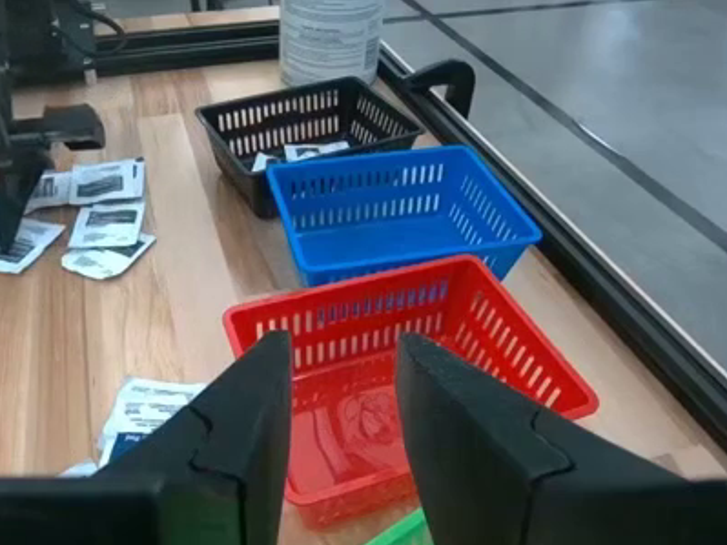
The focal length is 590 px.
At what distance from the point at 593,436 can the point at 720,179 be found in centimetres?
238.8

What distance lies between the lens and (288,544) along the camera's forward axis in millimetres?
273

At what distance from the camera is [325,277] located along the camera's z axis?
1.101ft

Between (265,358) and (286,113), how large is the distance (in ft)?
1.47

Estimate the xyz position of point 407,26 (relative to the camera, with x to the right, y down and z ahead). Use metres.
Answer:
(0.216, -1.254, 3.010)

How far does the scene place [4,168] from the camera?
0.38 meters

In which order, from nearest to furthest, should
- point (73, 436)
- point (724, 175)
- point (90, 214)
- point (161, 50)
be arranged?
point (73, 436), point (90, 214), point (161, 50), point (724, 175)

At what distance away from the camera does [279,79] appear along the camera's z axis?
0.63m

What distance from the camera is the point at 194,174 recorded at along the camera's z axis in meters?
0.49

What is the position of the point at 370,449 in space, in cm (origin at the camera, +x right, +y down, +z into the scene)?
(0.3, 9.2, 31.4)

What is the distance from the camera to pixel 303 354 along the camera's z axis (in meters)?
0.33

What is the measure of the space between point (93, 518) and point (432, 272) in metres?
0.32

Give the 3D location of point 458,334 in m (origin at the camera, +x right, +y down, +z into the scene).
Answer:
(0.055, 0.037, 0.366)

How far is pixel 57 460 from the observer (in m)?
0.29

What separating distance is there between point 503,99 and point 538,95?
0.16 m

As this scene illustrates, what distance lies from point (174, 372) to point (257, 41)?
0.47 metres

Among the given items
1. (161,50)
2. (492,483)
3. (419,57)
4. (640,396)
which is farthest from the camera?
(419,57)

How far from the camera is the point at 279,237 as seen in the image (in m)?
0.44

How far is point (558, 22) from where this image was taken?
10.324 feet

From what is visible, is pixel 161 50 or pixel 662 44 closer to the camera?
pixel 161 50

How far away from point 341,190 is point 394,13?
9.873 ft

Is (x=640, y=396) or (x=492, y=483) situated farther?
(x=640, y=396)

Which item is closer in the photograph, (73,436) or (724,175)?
(73,436)
